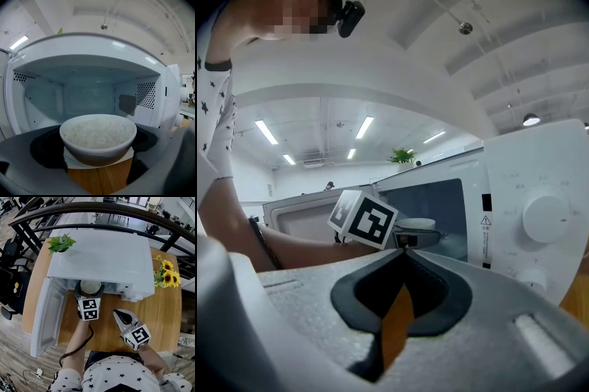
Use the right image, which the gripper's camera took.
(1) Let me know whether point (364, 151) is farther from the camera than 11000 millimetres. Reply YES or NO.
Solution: NO
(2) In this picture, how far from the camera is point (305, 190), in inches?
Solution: Point (305, 190) sits about 176.0 inches away.
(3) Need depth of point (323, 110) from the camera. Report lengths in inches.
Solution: It's about 95.6 inches away.
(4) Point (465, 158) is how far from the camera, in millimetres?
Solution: 127 millimetres.
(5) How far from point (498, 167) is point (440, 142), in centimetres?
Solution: The distance is about 511.9 centimetres.
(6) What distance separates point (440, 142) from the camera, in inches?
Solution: I'd estimate 168.8 inches.
